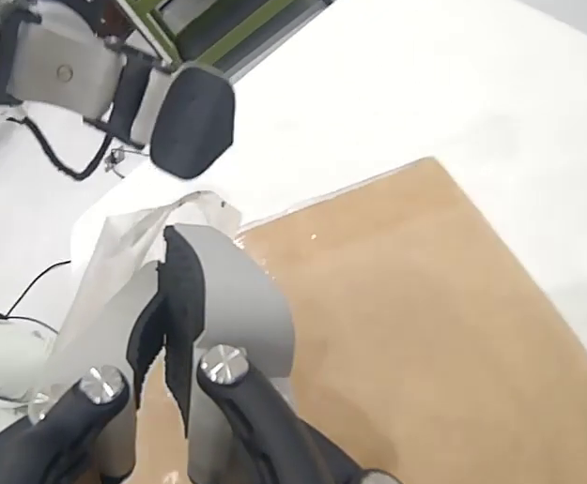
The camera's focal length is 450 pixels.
Can you measure the box at (x=439, y=369) to the spot at pixel (x=21, y=187), in centimetres? Leave out the unit.
262.1

The box at (x=439, y=369) is how far from the camera, in centimetres? Leave out the unit.
16.2

Calculate the distance from the spot at pixel (x=146, y=57) to the spot at pixel (x=11, y=441). (Unit: centimetres) Leave out the unit.
21.2

